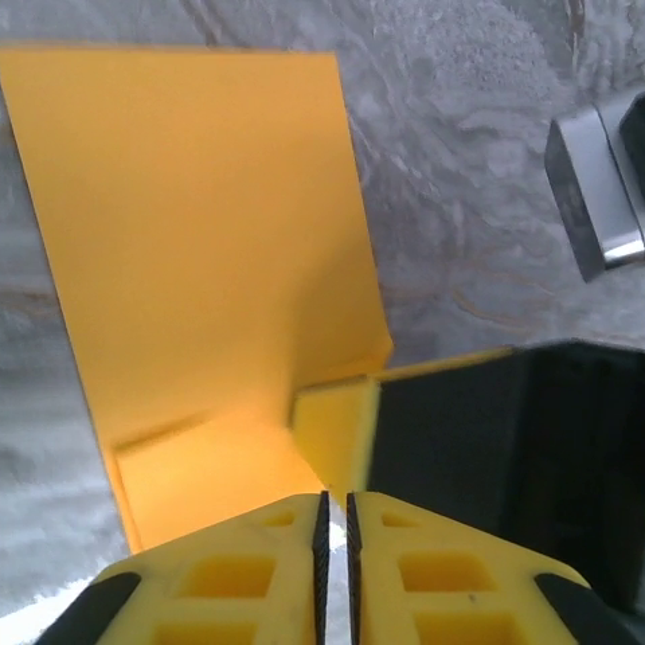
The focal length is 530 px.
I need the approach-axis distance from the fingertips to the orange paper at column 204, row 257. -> The forward distance from the fingertips along the gripper's axis to the orange paper at column 204, row 257 is 7.1 centimetres.
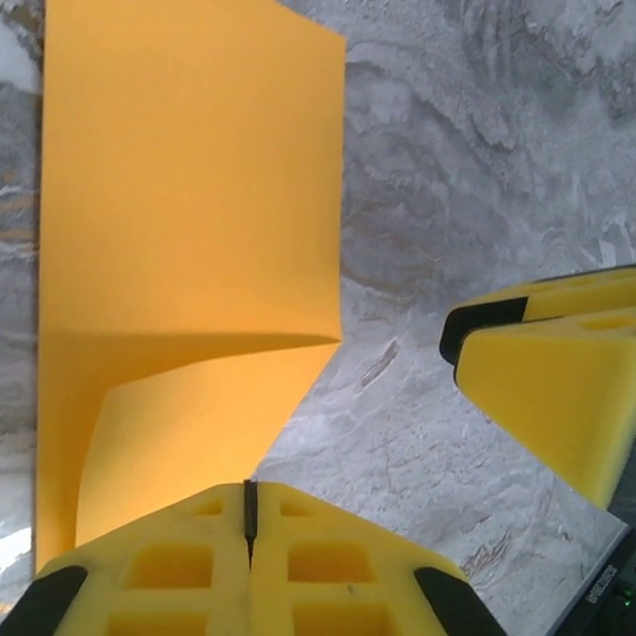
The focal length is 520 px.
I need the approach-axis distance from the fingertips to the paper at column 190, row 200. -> The forward distance from the fingertips along the gripper's axis to the paper at column 190, row 200 is 6.3 centimetres.
